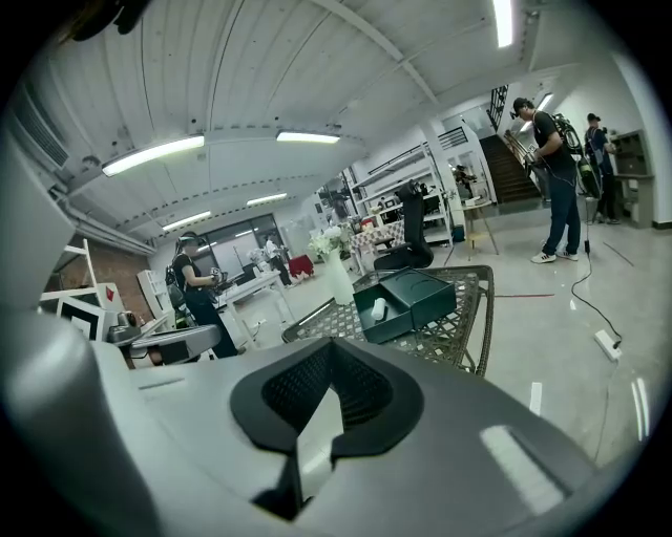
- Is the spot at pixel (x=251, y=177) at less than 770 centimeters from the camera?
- yes
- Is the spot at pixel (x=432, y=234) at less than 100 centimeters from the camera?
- no
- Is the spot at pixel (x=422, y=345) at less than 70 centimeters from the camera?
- yes
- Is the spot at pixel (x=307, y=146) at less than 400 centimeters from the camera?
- yes
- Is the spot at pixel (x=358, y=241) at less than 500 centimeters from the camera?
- yes
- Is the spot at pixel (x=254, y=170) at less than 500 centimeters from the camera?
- yes
